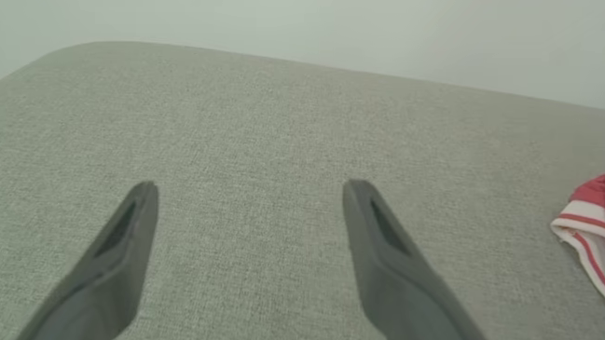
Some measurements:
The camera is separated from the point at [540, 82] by 65 centimetres.
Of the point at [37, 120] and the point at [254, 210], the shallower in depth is the point at [254, 210].
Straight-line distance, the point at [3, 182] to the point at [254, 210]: 16 centimetres.
